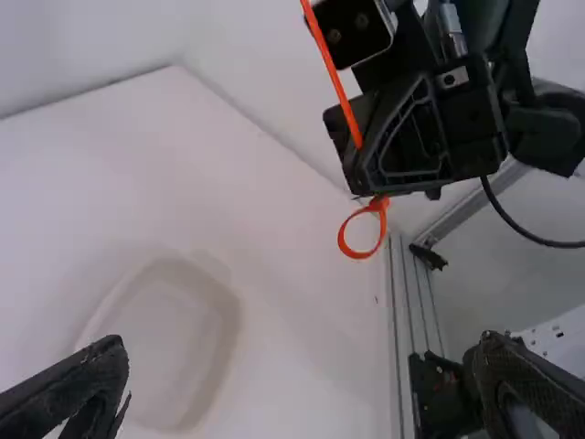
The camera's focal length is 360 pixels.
Prompt: Need depth of the metal rail seen at (407, 303) from the camera.
Response: 72.8 cm

Prompt: Quick one: depth of the spot at (239, 282)?
Response: 51.8 cm

Prompt: Check whether the distance from the camera to the spot at (441, 80) exceeds 13 cm.
Response: Yes

Prompt: Measure how much further back the spot at (342, 213) is relative to the spot at (89, 208).
Response: 43.0 cm

Prompt: Depth reading at the spot at (90, 315)?
Response: 36.1 cm

Prompt: how far is it the metal rail seen at (407, 303) to the spot at (441, 80)
Response: 59.4 cm

Prompt: For this image, determine the depth of the spot at (456, 133).
Response: 21.1 cm

Prompt: From where this photo was taken, how far away is the spot at (322, 353)?
Response: 52.4 cm

